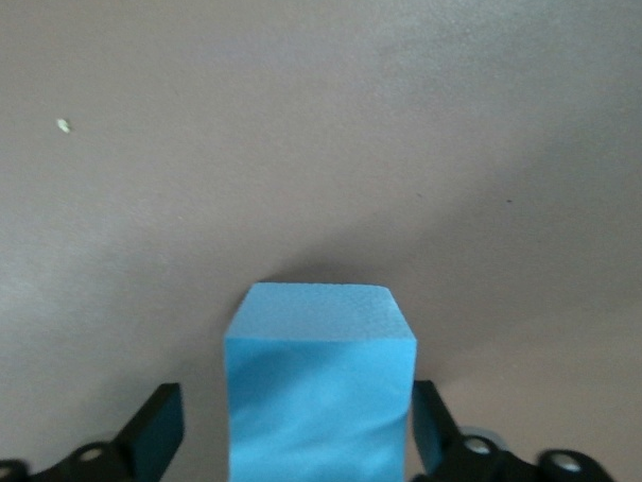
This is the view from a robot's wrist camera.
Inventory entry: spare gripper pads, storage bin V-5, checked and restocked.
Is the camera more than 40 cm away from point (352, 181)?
Nope.
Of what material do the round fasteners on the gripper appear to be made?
Shiny metal
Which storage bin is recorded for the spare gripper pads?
The spare gripper pads are recorded in storage bin V-5.
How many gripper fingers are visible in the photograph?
Two gripper fingers are visible.
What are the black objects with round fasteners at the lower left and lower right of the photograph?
The fingers of a gripper
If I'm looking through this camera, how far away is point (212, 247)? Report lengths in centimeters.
17.3
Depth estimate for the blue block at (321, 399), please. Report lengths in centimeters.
12.6
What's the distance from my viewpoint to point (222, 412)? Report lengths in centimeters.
18.4
